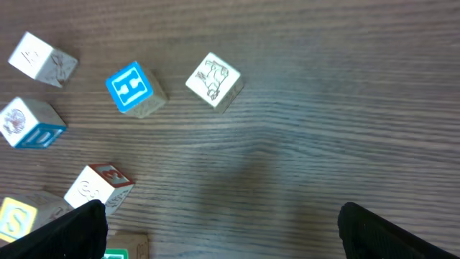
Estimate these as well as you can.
Lining my fingers up with the picture cube at pixel (47, 64) takes a sideways move of 6 inches left.
The axial distance from the jaws to the picture cube at pixel (47, 64) is 5 inches.
To center on the pale cube at pixel (103, 184), the arm must translate left.
The camera is separated from the pale cube at pixel (103, 184) by 7 inches.
To aim directly at the picture cube at pixel (47, 64), the end effector must shift, in its own camera frame, up.
